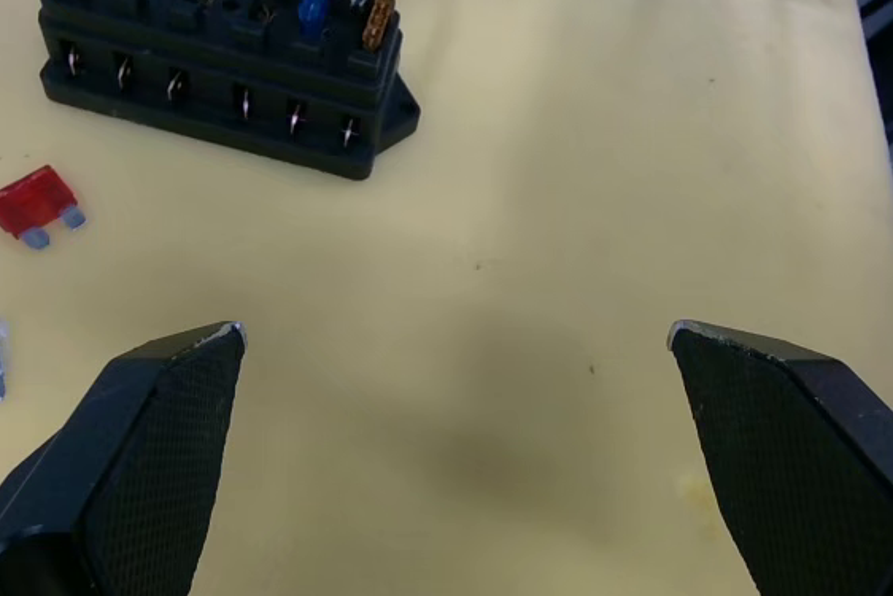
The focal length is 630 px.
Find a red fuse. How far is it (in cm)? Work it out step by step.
Position in the image: (30, 205)
Endpoints: (19, 182), (50, 241)
Size in pixels = sqrt((50 - 19)**2 + (241 - 182)**2) = 67 px
True size ~ 1.6 cm
Distance from the camera = focal length * true size / size in pixels = 630 * 1.6 / 67 = 15.0 cm
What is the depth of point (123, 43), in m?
0.170
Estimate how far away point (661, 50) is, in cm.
24.6
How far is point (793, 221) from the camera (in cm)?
20.7
